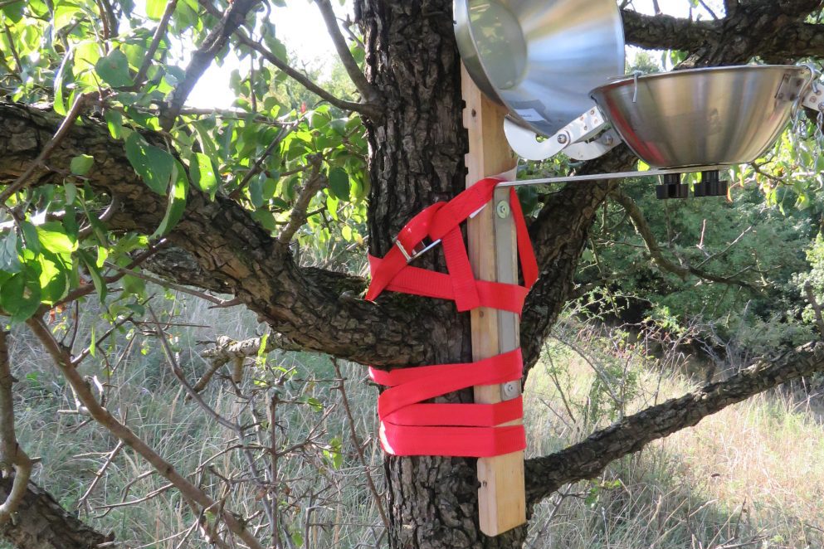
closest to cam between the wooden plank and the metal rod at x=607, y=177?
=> Pretty sure it's the metal rod.
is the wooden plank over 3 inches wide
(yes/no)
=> no
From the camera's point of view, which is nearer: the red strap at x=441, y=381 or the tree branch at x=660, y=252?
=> The red strap sits closer.
